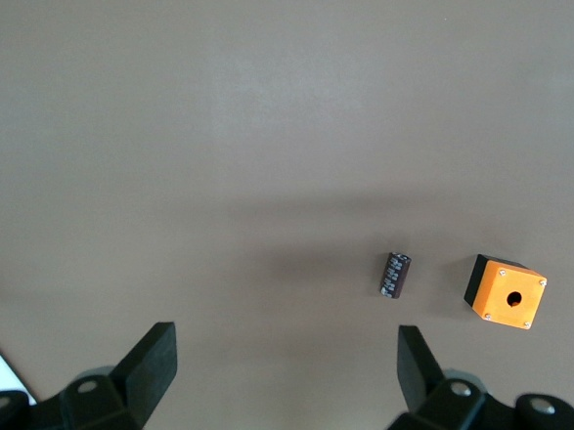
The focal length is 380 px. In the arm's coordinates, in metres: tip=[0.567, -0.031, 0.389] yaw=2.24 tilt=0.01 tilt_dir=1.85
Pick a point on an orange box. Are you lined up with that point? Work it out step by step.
Orange box: pixel (505, 290)
Where the gripper would land: (301, 205)
Offset right in the image ≈ 0.275 m
Offset up in the image ≈ -0.115 m
Image right, in the arm's axes = (cos(yaw), sin(yaw)) = (cos(2.24), sin(2.24)) = (-0.620, 0.784)
Image up, in the arm's axes = (-sin(yaw), cos(yaw)) = (-0.784, -0.620)
Move = offset right * image right + offset up * image up = 0.275 * (-0.620, 0.784) + (-0.115) * (-0.784, -0.620) = (-0.080, 0.287) m
New position = tip + move = (0.567, -0.031) + (-0.080, 0.287) = (0.487, 0.256) m
Distance to move = sqrt((-0.080)^2 + 0.287^2) = 0.298 m
Lined up (within 0.02 m)? 0.298 >= 0.02, so no
